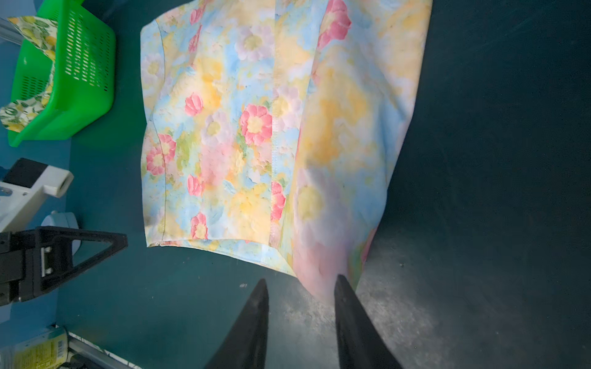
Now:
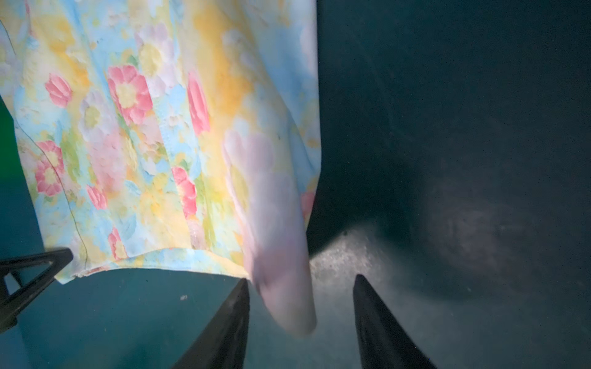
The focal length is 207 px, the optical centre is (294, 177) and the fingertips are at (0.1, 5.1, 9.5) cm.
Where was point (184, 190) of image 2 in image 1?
[276, 200]
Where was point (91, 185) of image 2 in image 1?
[194, 176]
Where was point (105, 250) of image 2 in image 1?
[184, 228]
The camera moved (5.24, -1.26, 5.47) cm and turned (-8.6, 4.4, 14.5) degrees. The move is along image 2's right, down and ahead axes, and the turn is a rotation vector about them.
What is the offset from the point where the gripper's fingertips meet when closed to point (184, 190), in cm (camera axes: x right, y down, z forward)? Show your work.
Match in image 1: (276, 200)
Lens distortion: small
With the camera's turn undone = (276, 200) rotated by (8.6, -4.4, -14.5) degrees = (263, 175)
Disparity in x = 263 - 184 = 79 px
Pixels from centre = 263 - 294 = -31 px
Depth = (focal length × move right - pixels from centre × move ahead) / disparity = (207 × 5.24 - (-31) × 5.47) / 79 = (1084.68 - (-169.57)) / 79 = 1254.25 / 79 = 15.9 cm
Right of the camera = (x - centre x) × depth / focal length = (184 - 294) × 15.9 / 207 = -8.4 cm
Down from the camera = (y - centre y) × depth / focal length = (190 - 177) × 15.9 / 207 = 1.0 cm
Offset = (right, down, depth) - fingertips = (-8.4, 1.0, 15.9) - (0.1, 5.1, 9.5) = (-8.5, -4.1, 6.4) cm
Between the fingers? no
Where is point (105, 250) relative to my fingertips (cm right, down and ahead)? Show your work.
Match in image 1: (184, 228)
Lens distortion: small
With the camera's turn undone = (184, 228) rotated by (8.6, -4.4, -14.5) degrees = (180, 226)
Disparity in x = 180 - 105 = 75 px
Pixels from centre = 180 - 294 = -114 px
Depth = (focal length × move right - pixels from centre × move ahead) / disparity = (207 × 5.24 - (-114) × 5.47) / 75 = (1084.68 - (-623.58)) / 75 = 1708.26 / 75 = 22.8 cm
Right of the camera ≈ -20.9 cm
Down from the camera ≈ 7.5 cm
Offset = (right, down, depth) - fingertips = (-20.9, 7.5, 22.8) - (0.1, 5.1, 9.5) = (-21.0, 2.4, 13.3) cm
Between the fingers? no
